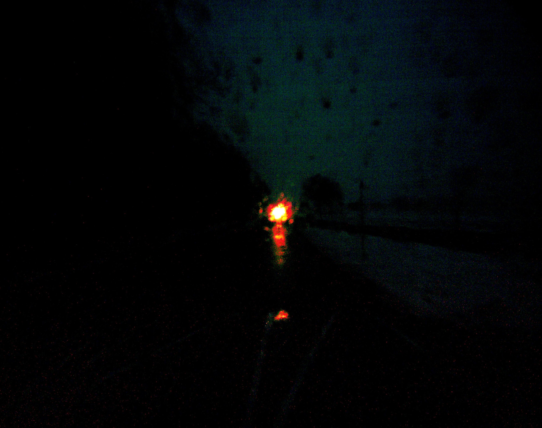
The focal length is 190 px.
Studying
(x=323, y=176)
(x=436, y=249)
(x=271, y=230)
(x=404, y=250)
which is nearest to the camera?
(x=404, y=250)

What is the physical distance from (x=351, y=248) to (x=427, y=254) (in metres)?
2.26

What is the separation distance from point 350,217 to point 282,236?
18073mm

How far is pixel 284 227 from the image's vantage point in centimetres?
2077

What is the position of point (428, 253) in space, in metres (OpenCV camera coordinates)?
(4.96, 1.18, 6.02)

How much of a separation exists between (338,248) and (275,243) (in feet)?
12.8

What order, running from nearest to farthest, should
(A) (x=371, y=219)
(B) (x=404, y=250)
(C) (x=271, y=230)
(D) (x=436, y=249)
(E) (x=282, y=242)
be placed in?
(B) (x=404, y=250) → (D) (x=436, y=249) → (E) (x=282, y=242) → (C) (x=271, y=230) → (A) (x=371, y=219)

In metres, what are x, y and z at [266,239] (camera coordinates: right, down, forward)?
(-0.33, 1.49, 12.24)

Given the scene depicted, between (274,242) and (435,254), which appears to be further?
(274,242)

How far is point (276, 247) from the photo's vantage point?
9.22 m

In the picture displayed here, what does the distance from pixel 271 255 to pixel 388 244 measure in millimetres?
4739

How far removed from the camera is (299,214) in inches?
2185

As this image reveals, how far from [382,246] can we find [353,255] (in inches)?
74.8

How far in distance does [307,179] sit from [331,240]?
125 feet

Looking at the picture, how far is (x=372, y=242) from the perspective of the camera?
27.8ft

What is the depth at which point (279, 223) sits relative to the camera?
1021 inches

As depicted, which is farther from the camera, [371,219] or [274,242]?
[371,219]

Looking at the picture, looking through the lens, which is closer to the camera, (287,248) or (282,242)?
(287,248)

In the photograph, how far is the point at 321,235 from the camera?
11.2 metres

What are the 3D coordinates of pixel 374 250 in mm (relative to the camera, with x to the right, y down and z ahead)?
(3563, 1207, 6618)

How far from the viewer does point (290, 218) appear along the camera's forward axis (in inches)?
1589

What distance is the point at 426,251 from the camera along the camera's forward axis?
645 centimetres

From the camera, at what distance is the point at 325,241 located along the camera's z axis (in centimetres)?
941
